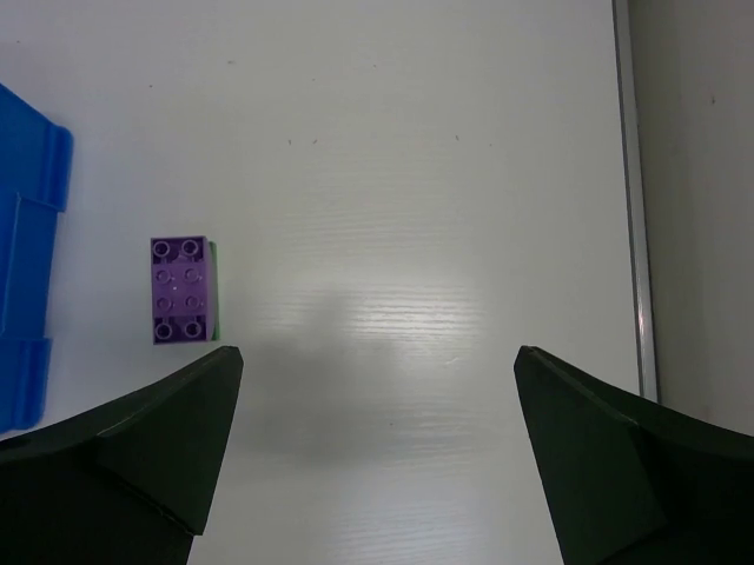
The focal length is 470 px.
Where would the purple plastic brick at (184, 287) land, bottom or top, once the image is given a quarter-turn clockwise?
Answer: top
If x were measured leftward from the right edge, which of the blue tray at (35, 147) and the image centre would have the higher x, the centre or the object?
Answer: the object
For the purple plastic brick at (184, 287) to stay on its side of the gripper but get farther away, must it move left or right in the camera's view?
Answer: left
